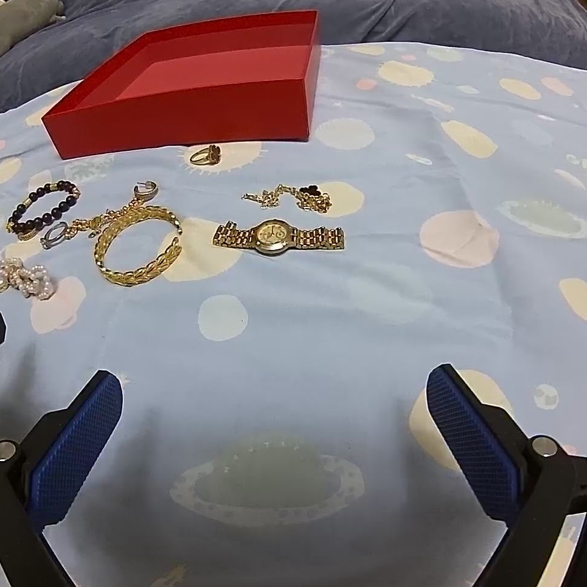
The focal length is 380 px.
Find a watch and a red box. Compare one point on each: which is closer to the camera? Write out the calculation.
Watch: pixel (272, 236), depth ≈ 20.6 cm
Red box: pixel (174, 66), depth ≈ 42.9 cm
Compare the depths: 20.6 < 42.9
Answer: watch
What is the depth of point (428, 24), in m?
0.710
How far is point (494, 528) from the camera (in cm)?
9.7
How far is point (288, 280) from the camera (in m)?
0.189
